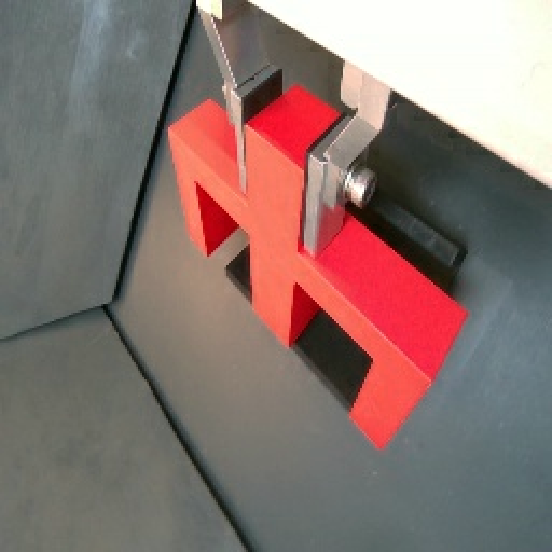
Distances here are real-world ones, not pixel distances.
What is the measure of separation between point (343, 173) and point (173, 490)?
272 mm

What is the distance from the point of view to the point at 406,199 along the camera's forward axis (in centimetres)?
20.2

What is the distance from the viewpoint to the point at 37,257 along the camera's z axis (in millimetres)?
348

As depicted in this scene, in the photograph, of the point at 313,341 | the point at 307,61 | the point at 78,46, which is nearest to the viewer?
the point at 313,341

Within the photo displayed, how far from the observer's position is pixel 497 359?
0.178 meters

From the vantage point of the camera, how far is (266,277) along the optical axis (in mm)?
171

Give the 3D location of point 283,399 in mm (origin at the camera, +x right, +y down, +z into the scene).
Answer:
(10, 71, 255)

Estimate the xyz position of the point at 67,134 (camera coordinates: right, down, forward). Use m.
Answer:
(-0.190, -0.099, 0.313)

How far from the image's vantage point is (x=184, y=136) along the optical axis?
0.177 meters

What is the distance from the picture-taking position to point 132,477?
0.300 metres

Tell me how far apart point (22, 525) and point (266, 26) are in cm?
37.1

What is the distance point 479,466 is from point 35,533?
342 millimetres

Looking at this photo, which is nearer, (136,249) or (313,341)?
(313,341)

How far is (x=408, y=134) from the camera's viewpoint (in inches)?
7.87

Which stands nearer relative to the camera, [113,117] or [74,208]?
[113,117]

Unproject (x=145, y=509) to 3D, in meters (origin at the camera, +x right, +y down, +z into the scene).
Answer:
(-0.107, 0.151, 0.287)

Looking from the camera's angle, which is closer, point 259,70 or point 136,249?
point 259,70

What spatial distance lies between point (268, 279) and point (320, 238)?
45 mm

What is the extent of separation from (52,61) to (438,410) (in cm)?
36.7

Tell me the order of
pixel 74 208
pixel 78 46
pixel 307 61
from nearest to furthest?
1. pixel 307 61
2. pixel 78 46
3. pixel 74 208

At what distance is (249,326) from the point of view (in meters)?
0.272

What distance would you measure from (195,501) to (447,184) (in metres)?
0.267

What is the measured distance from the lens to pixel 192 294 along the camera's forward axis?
0.308 m
